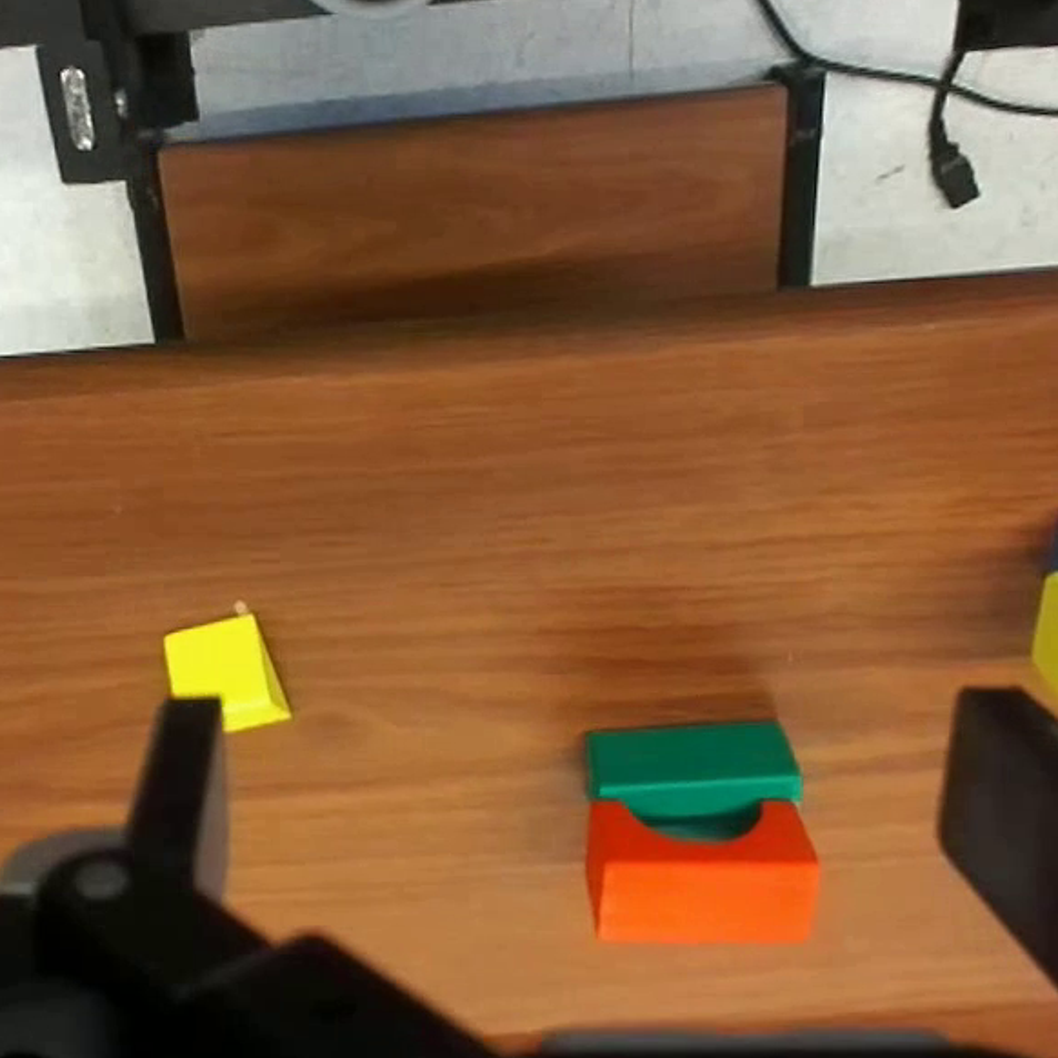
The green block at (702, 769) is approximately 30 mm in width.
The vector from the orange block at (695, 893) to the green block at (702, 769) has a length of 41 mm.
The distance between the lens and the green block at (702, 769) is 403 mm.
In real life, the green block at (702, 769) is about 63 mm long.
